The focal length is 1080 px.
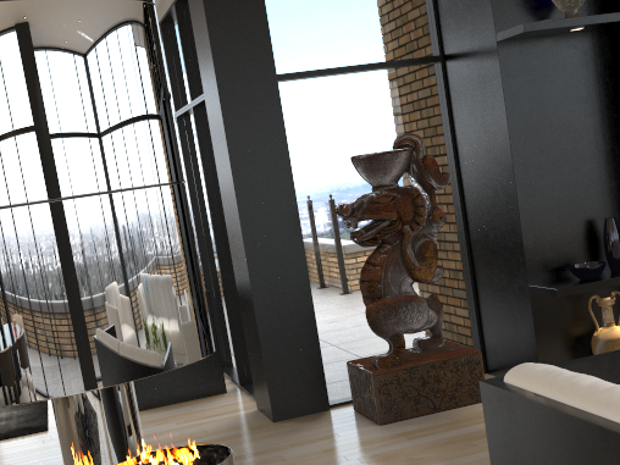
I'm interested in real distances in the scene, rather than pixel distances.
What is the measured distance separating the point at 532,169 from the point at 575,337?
1.01 meters

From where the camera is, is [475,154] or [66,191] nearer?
[66,191]

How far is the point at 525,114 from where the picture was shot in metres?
6.04

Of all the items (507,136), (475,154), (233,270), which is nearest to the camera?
(507,136)

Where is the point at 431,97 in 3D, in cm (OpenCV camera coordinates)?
(77, -85, 681)

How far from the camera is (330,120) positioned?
21.8ft

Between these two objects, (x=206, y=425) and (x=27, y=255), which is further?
(x=206, y=425)

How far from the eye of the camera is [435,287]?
6843 mm

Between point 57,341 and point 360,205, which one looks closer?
point 57,341

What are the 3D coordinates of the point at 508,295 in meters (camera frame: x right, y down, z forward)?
(1.19, 0.38, 6.36)

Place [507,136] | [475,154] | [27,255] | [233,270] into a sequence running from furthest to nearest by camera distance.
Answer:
[233,270], [475,154], [507,136], [27,255]

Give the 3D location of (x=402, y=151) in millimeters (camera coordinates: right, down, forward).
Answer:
(519, -450, 6070)

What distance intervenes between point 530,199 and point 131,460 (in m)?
3.25

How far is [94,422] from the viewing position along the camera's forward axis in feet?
11.6

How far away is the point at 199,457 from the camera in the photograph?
3.77 metres

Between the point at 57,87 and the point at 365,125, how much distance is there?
3.55 metres

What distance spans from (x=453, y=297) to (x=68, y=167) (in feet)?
12.9

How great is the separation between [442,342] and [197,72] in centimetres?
260

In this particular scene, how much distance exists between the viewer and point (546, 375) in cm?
300

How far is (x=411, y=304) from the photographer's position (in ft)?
20.0

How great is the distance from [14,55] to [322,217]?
11.5 feet

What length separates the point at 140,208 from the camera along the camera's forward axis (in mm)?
3482

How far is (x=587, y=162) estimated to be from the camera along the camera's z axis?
6.14 meters
